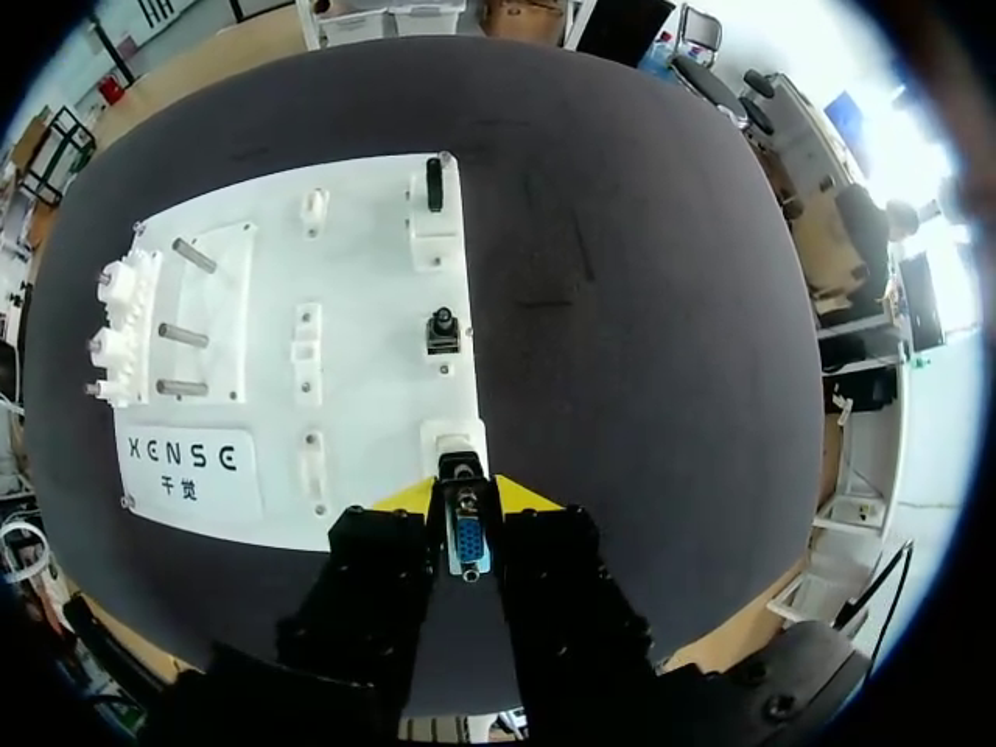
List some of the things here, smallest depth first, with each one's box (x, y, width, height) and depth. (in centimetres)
- black connector: [426, 157, 18, 56]; 14.5 cm
- black connector: [426, 307, 35, 48]; 16.0 cm

